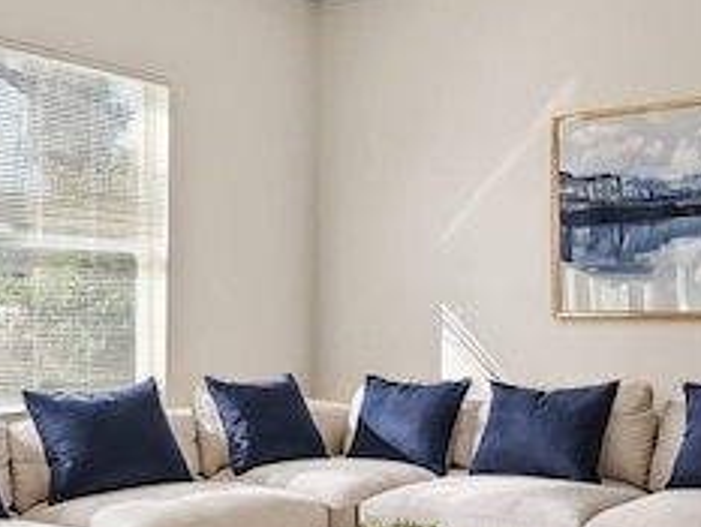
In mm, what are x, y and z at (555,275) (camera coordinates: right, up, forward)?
(905, -55, 4698)

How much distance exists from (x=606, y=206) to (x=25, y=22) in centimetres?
249

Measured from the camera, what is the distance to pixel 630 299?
14.7 ft

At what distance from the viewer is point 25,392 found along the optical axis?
3911mm

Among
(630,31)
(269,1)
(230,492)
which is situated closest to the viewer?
(230,492)

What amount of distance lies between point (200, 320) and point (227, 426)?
0.71 metres

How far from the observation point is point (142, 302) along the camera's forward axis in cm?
480

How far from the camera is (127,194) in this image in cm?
475

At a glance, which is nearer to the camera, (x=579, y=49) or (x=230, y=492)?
(x=230, y=492)

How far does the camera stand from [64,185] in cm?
450

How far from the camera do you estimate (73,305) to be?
4510 millimetres

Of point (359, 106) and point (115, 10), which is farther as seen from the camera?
point (359, 106)

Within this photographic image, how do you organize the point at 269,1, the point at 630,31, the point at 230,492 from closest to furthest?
the point at 230,492 → the point at 630,31 → the point at 269,1

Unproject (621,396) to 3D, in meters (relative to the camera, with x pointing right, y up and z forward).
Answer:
(1.07, -0.53, 4.20)

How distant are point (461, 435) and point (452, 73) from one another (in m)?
1.73

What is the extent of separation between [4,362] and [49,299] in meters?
0.33

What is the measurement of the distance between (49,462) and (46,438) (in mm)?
86

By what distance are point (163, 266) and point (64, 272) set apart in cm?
50

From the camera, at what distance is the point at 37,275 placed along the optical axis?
14.4 ft

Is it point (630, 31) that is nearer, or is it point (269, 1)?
point (630, 31)

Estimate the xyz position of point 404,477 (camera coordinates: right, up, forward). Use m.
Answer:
(0.22, -0.86, 4.27)

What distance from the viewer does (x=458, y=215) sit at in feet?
16.6

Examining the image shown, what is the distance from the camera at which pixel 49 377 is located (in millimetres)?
4399
